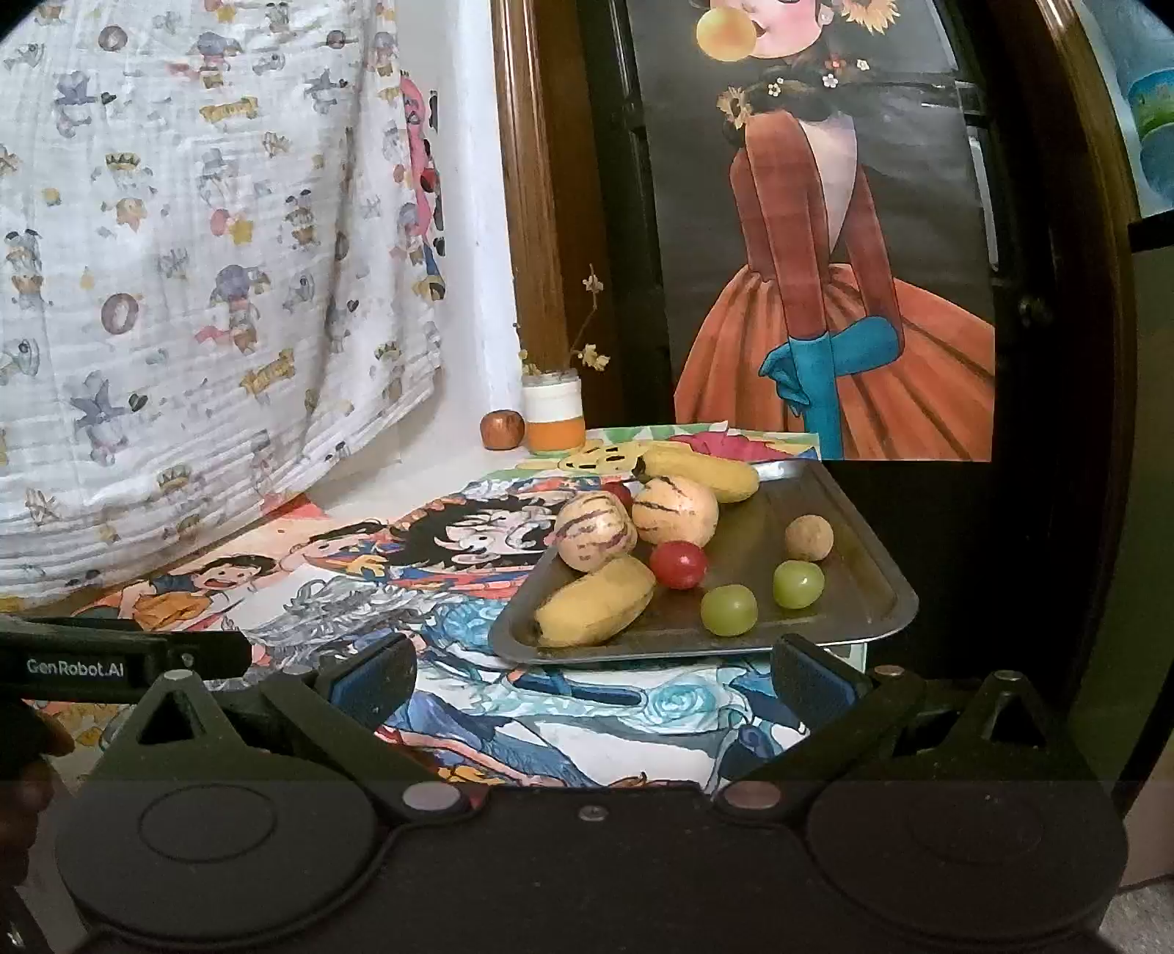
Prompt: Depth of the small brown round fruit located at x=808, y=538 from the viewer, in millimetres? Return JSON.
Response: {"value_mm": 295}

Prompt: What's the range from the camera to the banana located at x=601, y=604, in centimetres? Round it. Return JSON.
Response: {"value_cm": 25}

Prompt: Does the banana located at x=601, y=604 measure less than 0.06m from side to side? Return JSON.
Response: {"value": true}

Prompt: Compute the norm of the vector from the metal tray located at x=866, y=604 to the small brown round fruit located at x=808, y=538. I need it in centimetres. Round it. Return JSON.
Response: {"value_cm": 6}

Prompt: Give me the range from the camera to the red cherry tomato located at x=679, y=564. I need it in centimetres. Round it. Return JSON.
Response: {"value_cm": 29}

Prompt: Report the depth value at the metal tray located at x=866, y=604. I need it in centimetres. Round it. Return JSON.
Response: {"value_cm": 24}

